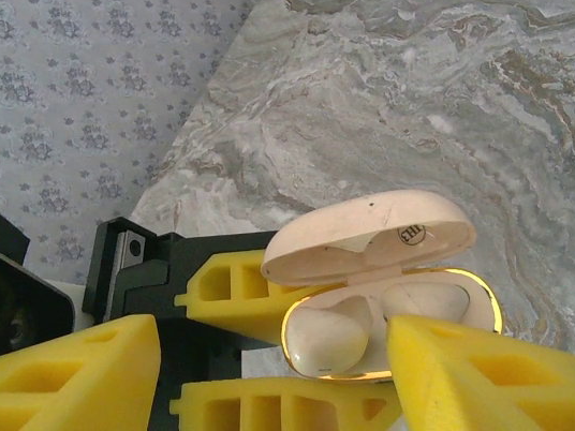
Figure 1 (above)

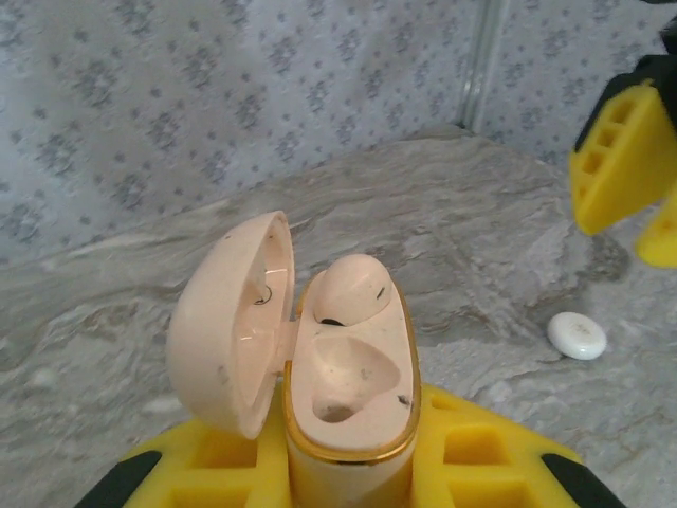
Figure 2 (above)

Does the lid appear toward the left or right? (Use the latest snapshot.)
left
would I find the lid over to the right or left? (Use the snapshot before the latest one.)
right
